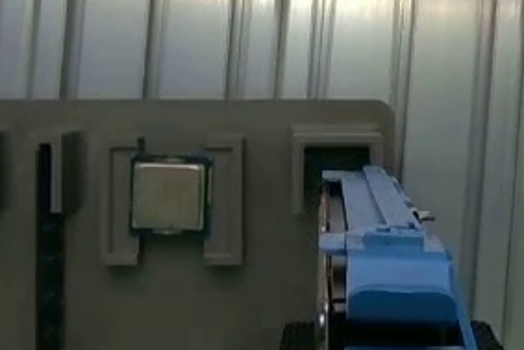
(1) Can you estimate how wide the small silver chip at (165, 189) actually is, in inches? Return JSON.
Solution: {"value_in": 1.3}
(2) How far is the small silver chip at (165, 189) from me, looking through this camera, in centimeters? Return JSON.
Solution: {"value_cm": 33.2}
